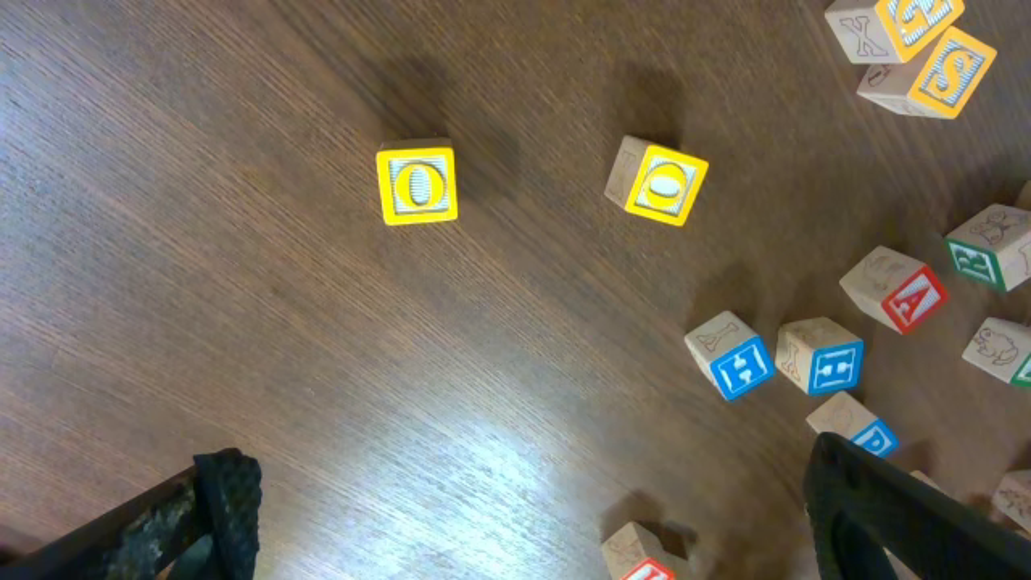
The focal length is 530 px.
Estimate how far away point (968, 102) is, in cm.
26.5
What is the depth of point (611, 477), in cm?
33.1
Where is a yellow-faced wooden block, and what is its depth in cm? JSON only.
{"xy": [925, 87], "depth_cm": 22.5}
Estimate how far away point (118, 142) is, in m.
0.21
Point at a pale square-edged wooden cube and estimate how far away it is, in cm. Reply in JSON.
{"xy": [893, 287], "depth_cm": 27.0}
